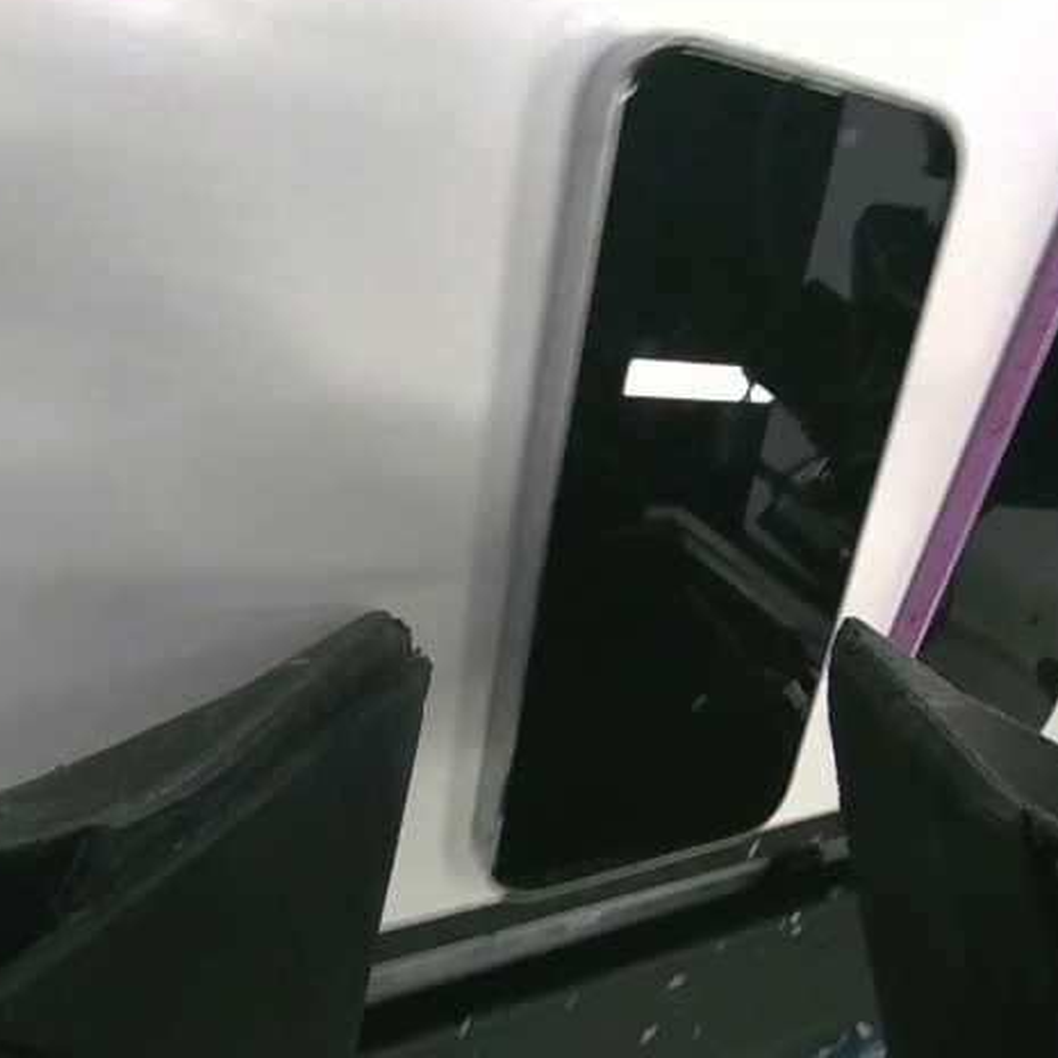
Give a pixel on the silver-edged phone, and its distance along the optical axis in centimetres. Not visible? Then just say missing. 720,456, 16.3 cm
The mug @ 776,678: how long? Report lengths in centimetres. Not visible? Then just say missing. missing
